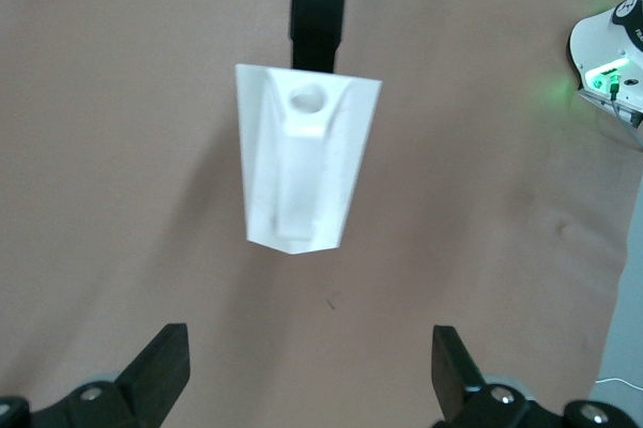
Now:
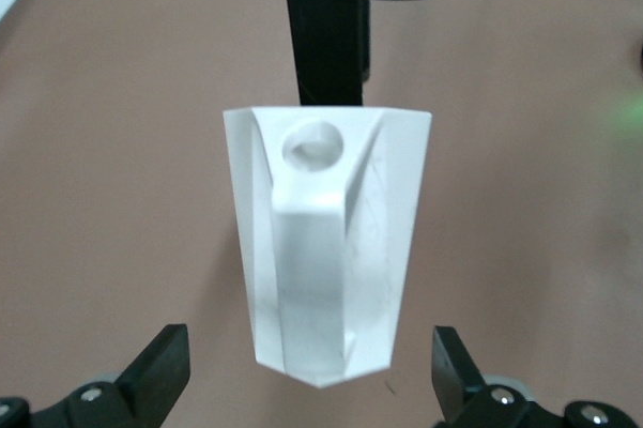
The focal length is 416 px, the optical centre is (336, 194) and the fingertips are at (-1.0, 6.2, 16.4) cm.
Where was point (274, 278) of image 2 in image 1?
[270, 180]
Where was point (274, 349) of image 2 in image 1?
[264, 228]
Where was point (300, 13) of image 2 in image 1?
[300, 4]
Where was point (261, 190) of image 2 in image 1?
[266, 124]
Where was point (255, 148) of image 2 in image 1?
[265, 95]
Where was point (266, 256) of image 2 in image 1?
[266, 166]
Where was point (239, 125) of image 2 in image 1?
[253, 78]
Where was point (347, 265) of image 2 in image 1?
[319, 174]
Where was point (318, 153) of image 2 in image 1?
[307, 102]
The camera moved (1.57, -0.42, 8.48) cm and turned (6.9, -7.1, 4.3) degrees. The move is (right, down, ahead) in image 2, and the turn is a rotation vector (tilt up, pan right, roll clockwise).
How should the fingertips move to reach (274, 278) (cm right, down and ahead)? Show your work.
In image 1: (270, 180)
Lens distortion: small
Without the rotation = (270, 180) rotated by (-6.9, 7.1, -4.3) degrees = (323, 233)
Disparity in x = 323 − 274 = 49 px
Pixels from centre = 323 − 336 = -13 px
Depth = (focal length × move right − pixels from centre × move ahead) / disparity = (416 × 1.57 − (-13) × 8.48) / 49 = (653.12 − (-110.24)) / 49 = 763.36 / 49 = 15.6 cm
Right of the camera = (x − centre x) × depth / focal length = (274 − 336) × 15.6 / 416 = -2.3 cm
Down from the camera = (y − centre y) × depth / focal length = (278 − 194) × 15.6 / 416 = 3.1 cm
From the fingertips = (right, down, depth) − fingertips = (-2.3, 3.1, 15.6) − (-1.0, 6.2, 16.4) = (-1.3, -3.1, -0.8) cm
Would the fingertips close on that exact spot? no
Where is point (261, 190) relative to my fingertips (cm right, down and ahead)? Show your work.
In image 1: (266, 124)
Lens distortion: small
Without the rotation = (266, 124) rotated by (-6.9, 7.1, -4.3) degrees = (316, 179)
Disparity in x = 316 − 261 = 55 px
Pixels from centre = 316 − 336 = -20 px
Depth = (focal length × move right − pixels from centre × move ahead) / disparity = (416 × 1.57 − (-20) × 8.48) / 55 = (653.12 − (-169.6)) / 55 = 822.72 / 55 = 15.0 cm
Right of the camera = (x − centre x) × depth / focal length = (261 − 336) × 15.0 / 416 = -2.7 cm
Down from the camera = (y − centre y) × depth / focal length = (190 − 194) × 15.0 / 416 = -0.1 cm
From the fingertips = (right, down, depth) − fingertips = (-2.7, -0.1, 15.0) − (-1.0, 6.2, 16.4) = (-1.7, -6.3, -1.4) cm
Would the fingertips close on that exact spot? no
